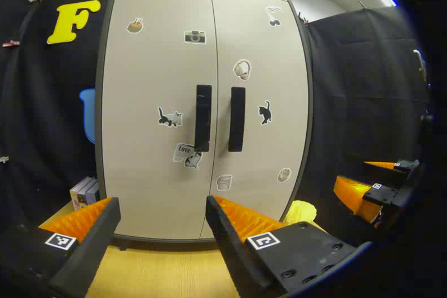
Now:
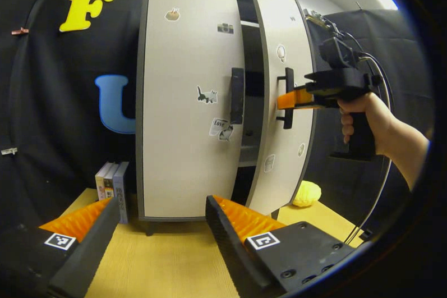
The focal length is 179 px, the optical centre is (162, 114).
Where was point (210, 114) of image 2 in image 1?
[173, 136]
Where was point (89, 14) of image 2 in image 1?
[75, 25]
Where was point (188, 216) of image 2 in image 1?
[155, 237]
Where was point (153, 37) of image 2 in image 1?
[113, 52]
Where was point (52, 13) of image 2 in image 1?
[41, 25]
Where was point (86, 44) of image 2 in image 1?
[72, 56]
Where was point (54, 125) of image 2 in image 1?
[42, 136]
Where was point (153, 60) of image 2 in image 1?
[111, 77]
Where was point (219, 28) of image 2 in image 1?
[187, 37]
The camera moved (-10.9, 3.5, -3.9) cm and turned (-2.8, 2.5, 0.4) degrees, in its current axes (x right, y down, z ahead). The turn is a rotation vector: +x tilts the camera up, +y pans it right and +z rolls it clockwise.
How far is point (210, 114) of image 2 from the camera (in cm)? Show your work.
Match in image 1: (173, 136)
Lens distortion: small
Without the rotation = (173, 136) rotated by (2.8, -2.5, -0.4) degrees = (165, 127)
Parallax in x = 165 - 210 = -45 px
Pixels from centre = 165 - 162 = 3 px
Depth = (focal length * move right - pixels from centre * move ahead) / parallax = (179 * (-10.9) - 3 * (-3.9)) / (-45) = (-1951.1 - (-11.7)) / (-45) = -1939.4 / (-45) = 43.1 cm
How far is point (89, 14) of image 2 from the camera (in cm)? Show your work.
Match in image 1: (75, 25)
Lens distortion: too large to triangulate
Depth by eye ~ 75.6 cm
